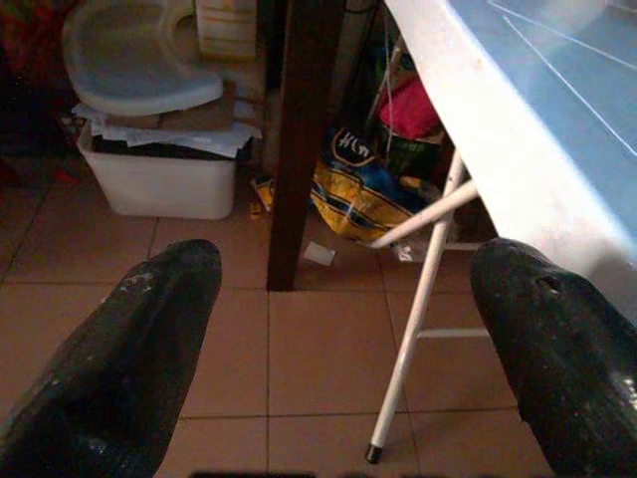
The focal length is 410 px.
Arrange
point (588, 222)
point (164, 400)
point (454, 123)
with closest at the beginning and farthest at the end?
point (164, 400)
point (588, 222)
point (454, 123)

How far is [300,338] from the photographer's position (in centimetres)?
83.0

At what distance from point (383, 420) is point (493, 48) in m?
0.64

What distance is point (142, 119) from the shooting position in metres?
0.79

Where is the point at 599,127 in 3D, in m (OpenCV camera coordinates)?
(0.101, -0.041, 0.148)

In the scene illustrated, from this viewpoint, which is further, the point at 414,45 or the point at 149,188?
the point at 149,188

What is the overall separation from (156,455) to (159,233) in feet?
3.09

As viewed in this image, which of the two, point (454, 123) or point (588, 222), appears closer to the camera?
point (588, 222)

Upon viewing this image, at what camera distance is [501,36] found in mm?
203

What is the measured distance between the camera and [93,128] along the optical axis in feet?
2.53

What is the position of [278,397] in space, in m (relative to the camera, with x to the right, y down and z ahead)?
(-0.083, 0.294, 0.754)

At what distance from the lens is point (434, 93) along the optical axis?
235mm

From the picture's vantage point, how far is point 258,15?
2.965 feet

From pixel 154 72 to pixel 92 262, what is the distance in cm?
42.6

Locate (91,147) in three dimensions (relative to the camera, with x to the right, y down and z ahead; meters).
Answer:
(-0.453, -0.179, 0.788)

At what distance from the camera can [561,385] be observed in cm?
6.3

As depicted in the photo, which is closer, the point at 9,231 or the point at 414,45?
the point at 414,45

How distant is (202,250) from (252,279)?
0.82 m

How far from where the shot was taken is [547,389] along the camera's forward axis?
6.6cm

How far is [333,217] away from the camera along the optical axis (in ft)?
2.81

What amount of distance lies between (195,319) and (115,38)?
1.01 metres

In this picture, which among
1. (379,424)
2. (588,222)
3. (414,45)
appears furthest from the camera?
(379,424)

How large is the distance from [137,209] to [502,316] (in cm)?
96.9
